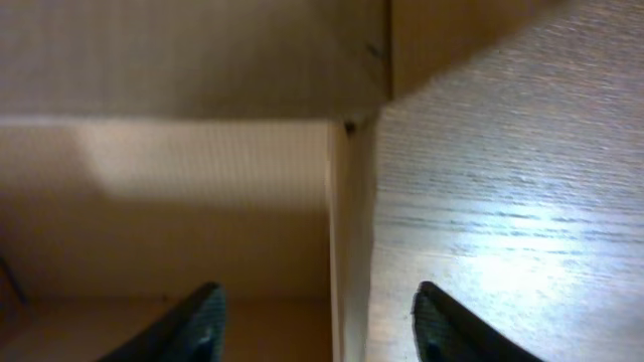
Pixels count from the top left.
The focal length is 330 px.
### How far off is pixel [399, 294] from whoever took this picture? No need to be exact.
Approximately 8 inches

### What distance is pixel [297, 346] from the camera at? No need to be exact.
Approximately 7 inches

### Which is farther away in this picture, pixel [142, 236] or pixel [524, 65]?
Pixel [142, 236]

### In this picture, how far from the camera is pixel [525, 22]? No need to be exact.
Approximately 5 inches

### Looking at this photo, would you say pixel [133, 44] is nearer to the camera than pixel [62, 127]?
Yes

